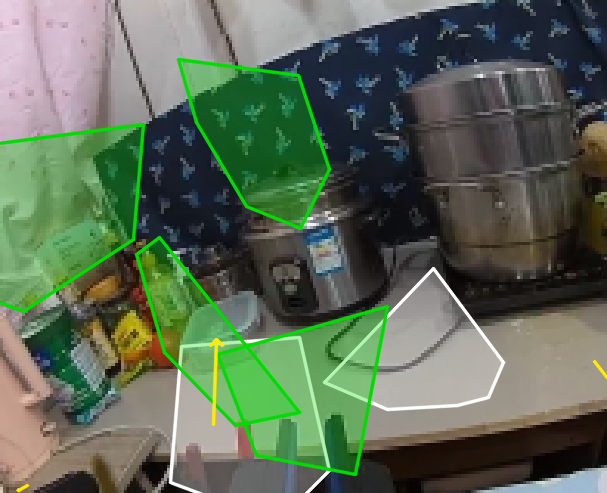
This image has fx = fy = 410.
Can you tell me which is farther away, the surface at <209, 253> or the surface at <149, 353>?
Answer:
surface at <209, 253>
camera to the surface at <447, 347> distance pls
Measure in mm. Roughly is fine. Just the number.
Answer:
553
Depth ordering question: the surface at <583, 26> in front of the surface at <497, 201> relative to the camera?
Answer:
No.
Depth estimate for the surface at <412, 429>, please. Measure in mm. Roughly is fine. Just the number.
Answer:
418
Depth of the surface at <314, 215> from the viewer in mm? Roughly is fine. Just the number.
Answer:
704
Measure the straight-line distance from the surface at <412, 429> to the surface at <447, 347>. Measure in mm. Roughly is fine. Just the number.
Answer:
170
